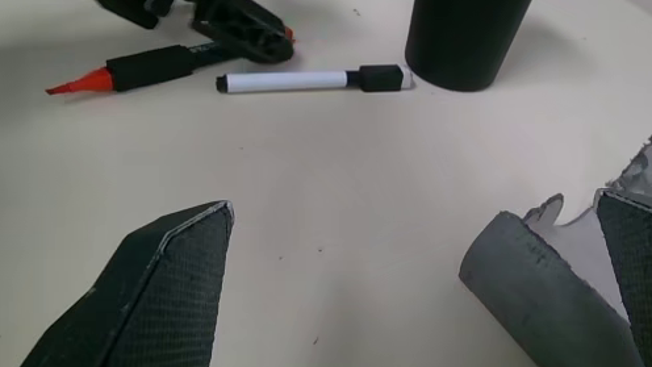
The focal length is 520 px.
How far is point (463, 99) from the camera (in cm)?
30.6
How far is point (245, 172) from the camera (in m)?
0.229
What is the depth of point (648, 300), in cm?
8.6
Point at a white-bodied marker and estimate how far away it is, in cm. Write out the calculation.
Position in the image: (388, 78)
Edges: (217, 79), (412, 78)
Apparent size = √((412 − 217)² + (79 − 78)²) = 195 px
True size ≈ 10.9 cm
Depth = focal length × true size / apparent size = 520 × 10.9 / 195 = 29.1 cm
